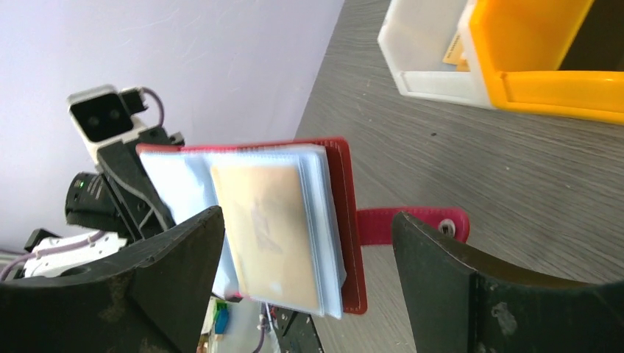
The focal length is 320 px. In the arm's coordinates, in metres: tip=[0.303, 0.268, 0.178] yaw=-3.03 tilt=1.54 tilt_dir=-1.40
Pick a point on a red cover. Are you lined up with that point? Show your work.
Red cover: at (365, 228)
Going straight down, the gripper lands at: (329, 219)
Gap right in the image: about -0.002 m
Gap up in the image: about 0.001 m
Image right, in the arm's axes = (cos(yaw), sin(yaw)) = (cos(-3.03), sin(-3.03)) = (-0.994, -0.111)
Image up, in the arm's axes = (-sin(yaw), cos(yaw)) = (0.111, -0.994)
Move = gap right * image right + gap up * image up = -0.002 * (-0.994, -0.111) + 0.001 * (0.111, -0.994) = (0.002, -0.001) m
Goal = tip + move = (0.303, 0.268) + (0.002, -0.001) = (0.305, 0.267) m
Distance to move = sqrt(0.002^2 + (-0.001)^2) = 0.002 m
Lined up (within 0.02 m)? 0.002 < 0.02, so yes
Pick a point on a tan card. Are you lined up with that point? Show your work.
Tan card: at (258, 190)
Going straight down, the gripper lands at: (329, 219)
Gap right in the image: about -0.017 m
Gap up in the image: about 0.017 m
Image right, in the arm's axes = (cos(yaw), sin(yaw)) = (cos(-3.03), sin(-3.03)) = (-0.994, -0.111)
Image up, in the arm's axes = (-sin(yaw), cos(yaw)) = (0.111, -0.994)
Move = gap right * image right + gap up * image up = -0.017 * (-0.994, -0.111) + 0.017 * (0.111, -0.994) = (0.019, -0.015) m
Goal = tip + move = (0.303, 0.268) + (0.019, -0.015) = (0.322, 0.253) m
Distance to move = sqrt(0.019^2 + (-0.015)^2) = 0.024 m
Lined up (within 0.02 m)? 0.024 >= 0.02, so no
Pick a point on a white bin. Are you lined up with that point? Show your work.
White bin: at (419, 27)
Going straight down, the gripper lands at: (329, 219)
Gap right in the image: about 0.019 m
Gap up in the image: about 0.227 m
Image right, in the arm's axes = (cos(yaw), sin(yaw)) = (cos(-3.03), sin(-3.03)) = (-0.994, -0.111)
Image up, in the arm's axes = (-sin(yaw), cos(yaw)) = (0.111, -0.994)
Move = gap right * image right + gap up * image up = 0.019 * (-0.994, -0.111) + 0.227 * (0.111, -0.994) = (0.006, -0.228) m
Goal = tip + move = (0.303, 0.268) + (0.006, -0.228) = (0.309, 0.040) m
Distance to move = sqrt(0.006^2 + (-0.228)^2) = 0.228 m
Lined up (within 0.02 m)? 0.228 >= 0.02, so no
